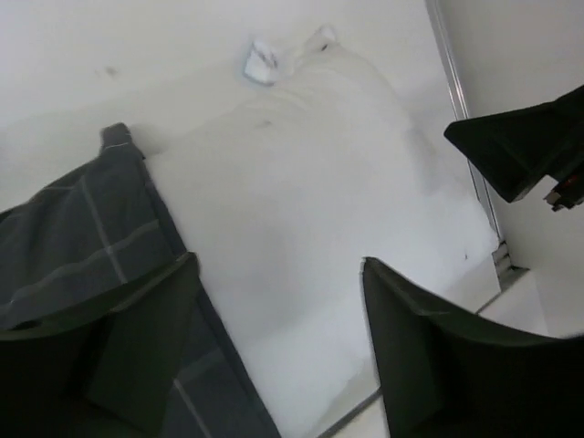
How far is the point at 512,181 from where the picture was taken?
0.243 metres

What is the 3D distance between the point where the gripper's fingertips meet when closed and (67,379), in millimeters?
92

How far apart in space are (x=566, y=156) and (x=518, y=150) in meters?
0.027

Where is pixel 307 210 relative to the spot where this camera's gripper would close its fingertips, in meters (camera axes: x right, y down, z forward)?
(0.019, -0.027, 0.150)

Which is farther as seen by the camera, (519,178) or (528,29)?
(528,29)

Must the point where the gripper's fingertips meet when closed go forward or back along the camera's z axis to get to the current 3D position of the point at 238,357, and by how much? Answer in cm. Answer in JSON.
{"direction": "forward", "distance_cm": 11.4}

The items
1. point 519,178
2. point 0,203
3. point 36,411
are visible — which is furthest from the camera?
point 0,203

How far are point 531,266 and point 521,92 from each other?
1.160ft

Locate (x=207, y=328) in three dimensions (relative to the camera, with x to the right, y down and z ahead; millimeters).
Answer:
(-59, 74, 250)

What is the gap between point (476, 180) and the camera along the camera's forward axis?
68.7 cm

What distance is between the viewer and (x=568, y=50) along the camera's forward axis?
0.536m

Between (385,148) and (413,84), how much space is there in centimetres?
31.5

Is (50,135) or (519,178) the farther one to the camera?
(50,135)

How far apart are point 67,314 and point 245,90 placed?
1.360ft

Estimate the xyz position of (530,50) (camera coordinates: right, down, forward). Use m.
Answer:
(0.389, -0.280, 0.575)

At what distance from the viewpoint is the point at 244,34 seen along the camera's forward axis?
17.78 inches

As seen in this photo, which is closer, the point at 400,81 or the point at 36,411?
the point at 36,411

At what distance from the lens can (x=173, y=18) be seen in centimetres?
41.1

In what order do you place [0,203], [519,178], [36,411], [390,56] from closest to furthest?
1. [36,411]
2. [519,178]
3. [0,203]
4. [390,56]

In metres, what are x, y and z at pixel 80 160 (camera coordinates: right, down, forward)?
(-0.221, -0.065, 0.372)

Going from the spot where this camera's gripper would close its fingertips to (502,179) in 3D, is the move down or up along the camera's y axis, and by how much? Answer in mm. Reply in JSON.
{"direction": "up", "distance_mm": 47}

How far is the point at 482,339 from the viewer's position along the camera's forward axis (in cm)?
6.3

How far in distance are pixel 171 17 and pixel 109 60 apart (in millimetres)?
89

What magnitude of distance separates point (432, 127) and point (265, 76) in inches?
12.09

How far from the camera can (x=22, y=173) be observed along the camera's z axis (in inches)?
13.76

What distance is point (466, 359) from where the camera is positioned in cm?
6.1

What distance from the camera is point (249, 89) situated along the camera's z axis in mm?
455
